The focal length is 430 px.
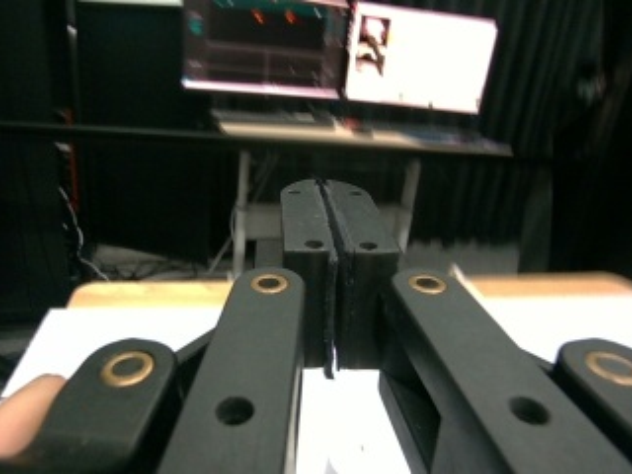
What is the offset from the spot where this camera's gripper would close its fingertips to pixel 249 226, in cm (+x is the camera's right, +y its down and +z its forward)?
(-30.0, -5.0, 178.9)

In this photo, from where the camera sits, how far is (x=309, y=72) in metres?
1.698

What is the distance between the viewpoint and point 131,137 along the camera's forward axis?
1035 millimetres

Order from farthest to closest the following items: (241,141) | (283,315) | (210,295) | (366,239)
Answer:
(241,141)
(210,295)
(366,239)
(283,315)

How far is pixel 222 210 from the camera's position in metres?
2.064

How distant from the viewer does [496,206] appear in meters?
2.717

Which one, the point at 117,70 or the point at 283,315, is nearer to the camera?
the point at 283,315

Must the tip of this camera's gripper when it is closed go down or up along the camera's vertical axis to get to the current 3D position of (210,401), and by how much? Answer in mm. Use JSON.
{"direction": "down", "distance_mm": 18}

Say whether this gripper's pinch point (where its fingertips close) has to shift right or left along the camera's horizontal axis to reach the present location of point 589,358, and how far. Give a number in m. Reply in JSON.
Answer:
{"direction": "right", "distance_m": 0.034}

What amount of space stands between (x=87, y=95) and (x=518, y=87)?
219.7cm

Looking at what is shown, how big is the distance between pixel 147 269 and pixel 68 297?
0.545 meters

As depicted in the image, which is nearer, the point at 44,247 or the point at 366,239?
the point at 366,239

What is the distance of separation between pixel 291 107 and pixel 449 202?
129.4cm

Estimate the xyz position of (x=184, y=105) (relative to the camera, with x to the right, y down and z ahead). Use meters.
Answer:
(-0.543, -0.542, 1.739)

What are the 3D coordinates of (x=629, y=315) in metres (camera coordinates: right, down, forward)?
(0.392, 0.098, 0.559)

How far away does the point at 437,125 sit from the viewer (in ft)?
6.291

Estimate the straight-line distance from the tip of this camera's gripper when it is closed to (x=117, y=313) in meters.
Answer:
0.379

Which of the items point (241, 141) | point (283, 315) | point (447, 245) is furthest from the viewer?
point (447, 245)

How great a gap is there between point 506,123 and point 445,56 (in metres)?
0.946

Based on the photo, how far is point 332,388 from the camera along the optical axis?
356mm

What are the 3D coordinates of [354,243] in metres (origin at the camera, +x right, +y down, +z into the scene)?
(0.008, 0.001, 0.089)

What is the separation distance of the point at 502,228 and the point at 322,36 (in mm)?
1748

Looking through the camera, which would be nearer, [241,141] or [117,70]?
[241,141]

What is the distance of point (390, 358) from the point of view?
0.082 metres

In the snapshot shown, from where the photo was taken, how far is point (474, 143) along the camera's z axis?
1552 mm

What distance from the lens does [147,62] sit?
1708 mm

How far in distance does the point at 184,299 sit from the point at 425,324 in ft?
1.528
